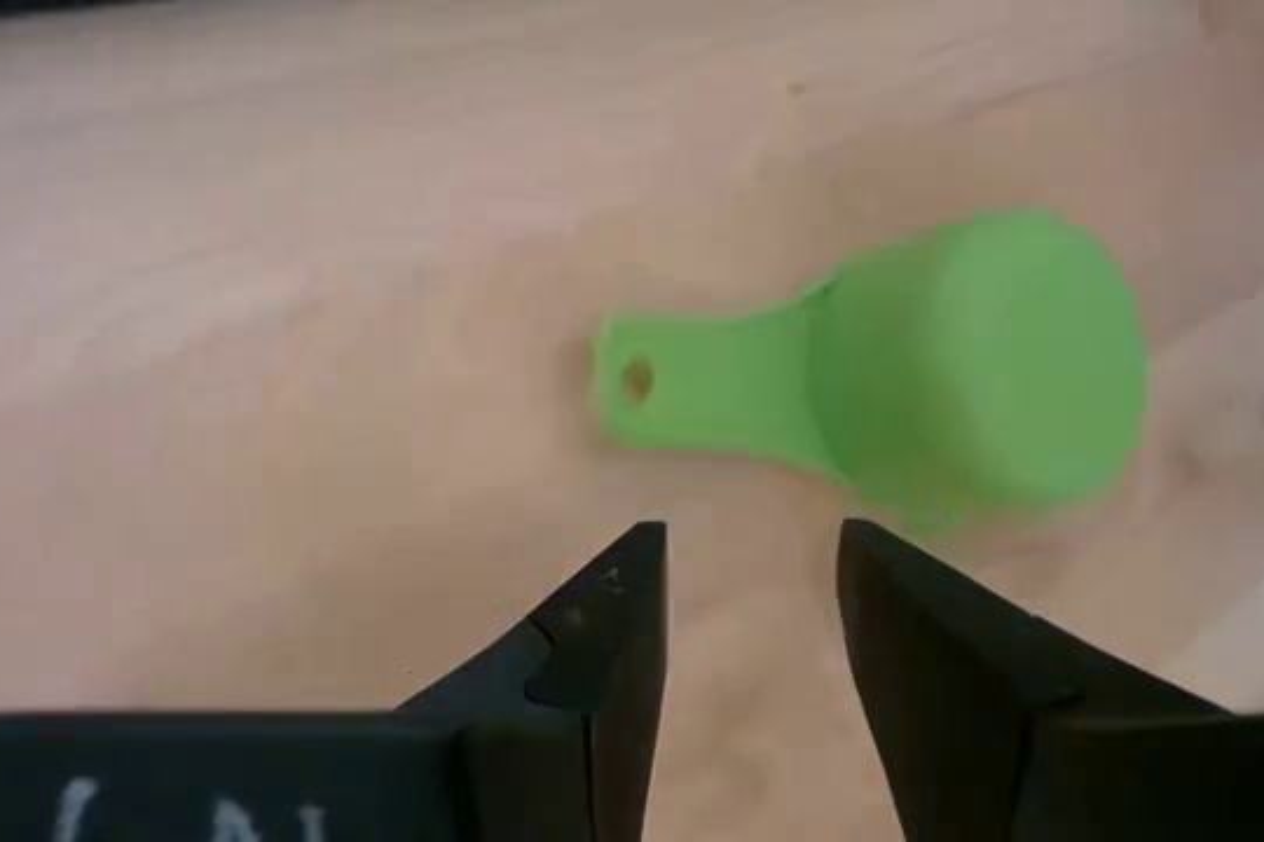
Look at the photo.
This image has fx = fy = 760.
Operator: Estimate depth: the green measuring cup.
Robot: Judging by eye, the green measuring cup is 16.8 cm from the camera.
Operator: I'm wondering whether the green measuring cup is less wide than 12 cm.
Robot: yes
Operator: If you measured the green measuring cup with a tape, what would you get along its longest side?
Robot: The longest side of the green measuring cup is approximately 11.4 cm.
